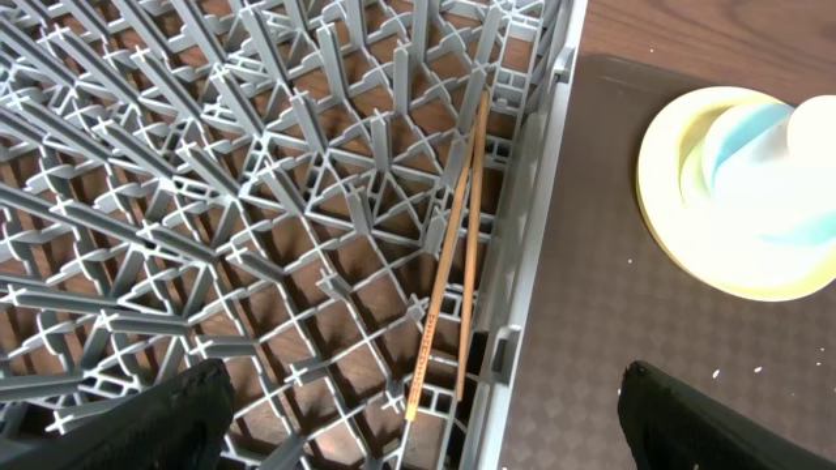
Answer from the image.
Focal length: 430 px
am I lined up on the wooden chopstick at (477, 137) to within 2 cm
A. No
B. Yes
A. No
Give me the depth of the wooden chopstick at (477, 137).
A. 16.1 cm
B. 33.1 cm
B. 33.1 cm
